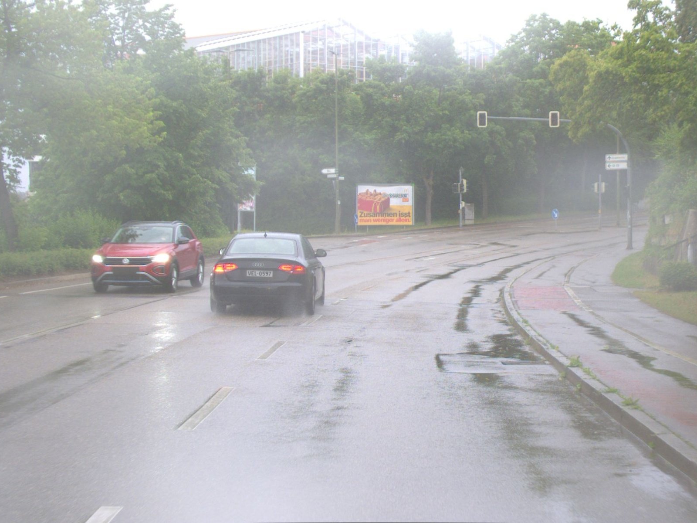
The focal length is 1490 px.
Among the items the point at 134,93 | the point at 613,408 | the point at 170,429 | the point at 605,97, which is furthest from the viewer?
the point at 134,93

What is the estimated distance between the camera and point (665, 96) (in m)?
21.1

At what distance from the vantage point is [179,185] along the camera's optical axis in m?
49.5

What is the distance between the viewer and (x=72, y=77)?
132 feet

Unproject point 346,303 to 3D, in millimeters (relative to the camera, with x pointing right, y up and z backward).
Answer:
(-48, -784, -28434)

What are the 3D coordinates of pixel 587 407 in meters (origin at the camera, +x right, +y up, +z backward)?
(2.08, -1.25, -12.93)

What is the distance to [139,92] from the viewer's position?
4123cm

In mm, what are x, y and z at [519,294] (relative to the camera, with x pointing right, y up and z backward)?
(3564, -691, -31020)

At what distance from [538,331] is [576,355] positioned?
15.0 feet

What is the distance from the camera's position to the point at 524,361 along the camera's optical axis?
1712 cm

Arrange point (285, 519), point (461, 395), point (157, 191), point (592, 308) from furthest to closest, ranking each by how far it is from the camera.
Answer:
point (157, 191) → point (592, 308) → point (461, 395) → point (285, 519)

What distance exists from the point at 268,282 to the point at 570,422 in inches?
503

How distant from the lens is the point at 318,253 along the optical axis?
2464 centimetres

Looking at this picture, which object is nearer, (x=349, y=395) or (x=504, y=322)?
(x=349, y=395)

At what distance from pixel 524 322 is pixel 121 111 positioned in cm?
1664

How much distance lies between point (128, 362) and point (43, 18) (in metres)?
26.4

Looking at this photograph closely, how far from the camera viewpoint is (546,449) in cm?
1036

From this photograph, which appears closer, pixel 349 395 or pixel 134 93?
pixel 349 395

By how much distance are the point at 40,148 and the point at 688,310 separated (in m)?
17.8

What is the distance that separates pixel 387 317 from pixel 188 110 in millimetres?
26218

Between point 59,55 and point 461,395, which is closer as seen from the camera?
point 461,395

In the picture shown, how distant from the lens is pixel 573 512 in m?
8.03

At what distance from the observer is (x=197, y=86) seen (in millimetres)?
49707
